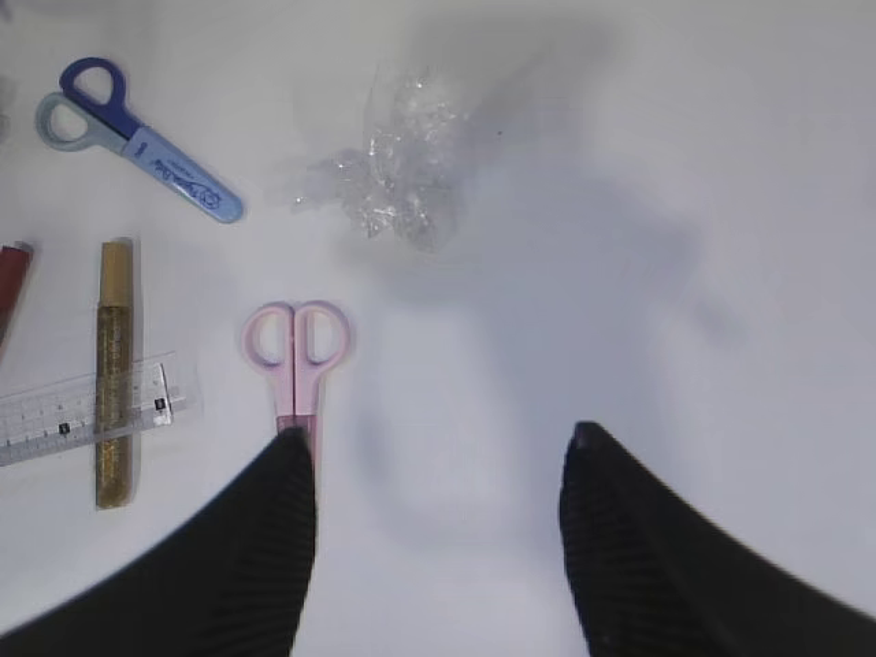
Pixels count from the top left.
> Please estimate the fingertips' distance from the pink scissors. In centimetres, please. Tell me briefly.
Roughly 21.8 cm.
